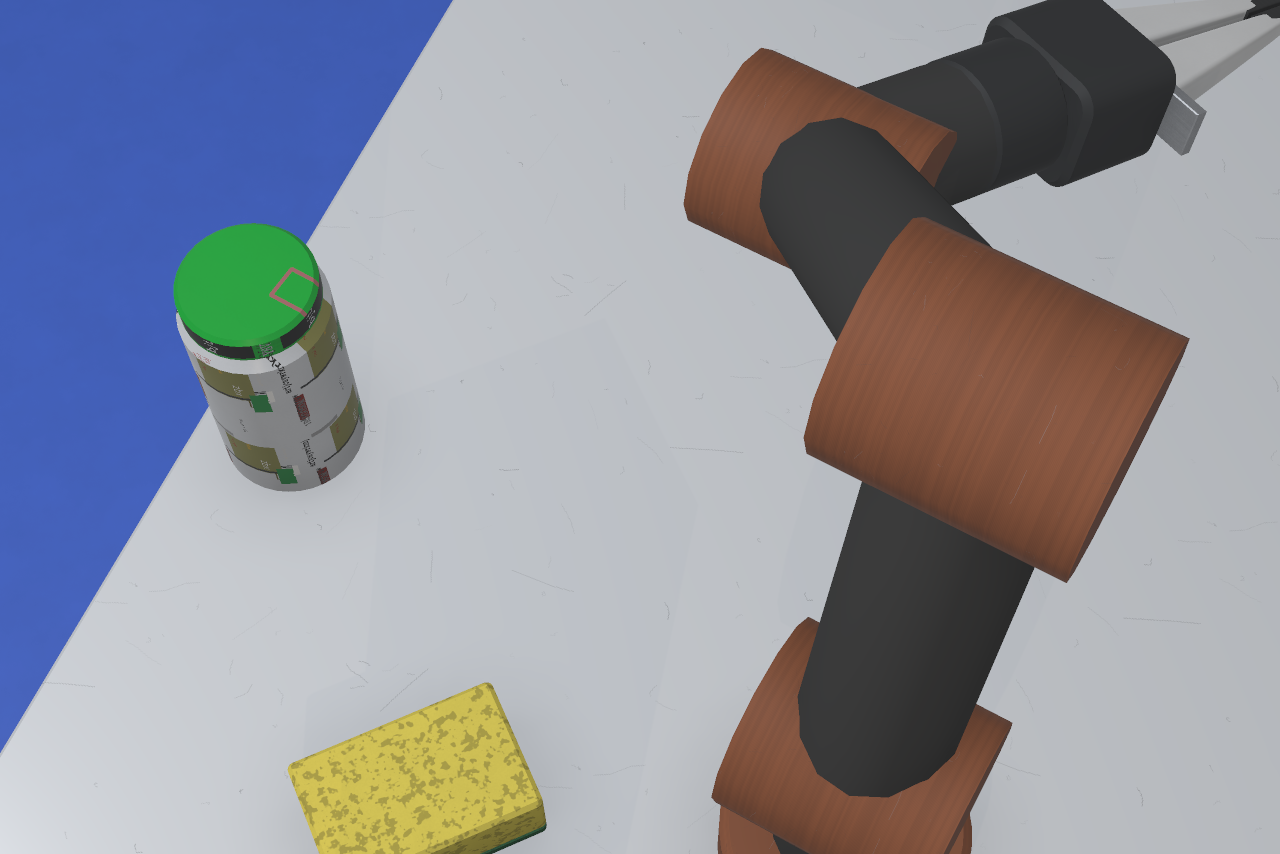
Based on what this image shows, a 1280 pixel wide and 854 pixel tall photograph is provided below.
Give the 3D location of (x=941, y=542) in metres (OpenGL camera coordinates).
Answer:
(0.090, -0.035, -0.620)

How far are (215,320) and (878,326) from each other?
1.171 feet

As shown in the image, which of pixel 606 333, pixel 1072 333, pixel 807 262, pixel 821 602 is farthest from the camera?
pixel 606 333

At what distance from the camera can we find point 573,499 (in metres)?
0.96

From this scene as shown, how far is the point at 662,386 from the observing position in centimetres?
98.4

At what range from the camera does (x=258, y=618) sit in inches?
36.60

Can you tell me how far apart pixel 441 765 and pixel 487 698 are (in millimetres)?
34

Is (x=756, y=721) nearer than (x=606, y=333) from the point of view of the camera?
Yes

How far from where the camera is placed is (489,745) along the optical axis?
0.86m

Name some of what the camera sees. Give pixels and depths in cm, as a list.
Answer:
- sponge [423, 784]: 85.4 cm

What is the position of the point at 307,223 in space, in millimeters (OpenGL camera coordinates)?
(-344, 210, -2136)

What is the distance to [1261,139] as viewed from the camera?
1.05 metres

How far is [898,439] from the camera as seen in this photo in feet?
1.92

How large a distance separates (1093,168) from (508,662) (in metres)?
0.34

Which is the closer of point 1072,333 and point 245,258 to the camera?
point 1072,333

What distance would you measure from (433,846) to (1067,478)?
37.3cm

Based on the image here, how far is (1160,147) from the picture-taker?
41.18 inches

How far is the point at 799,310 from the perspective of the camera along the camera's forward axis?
1003 millimetres
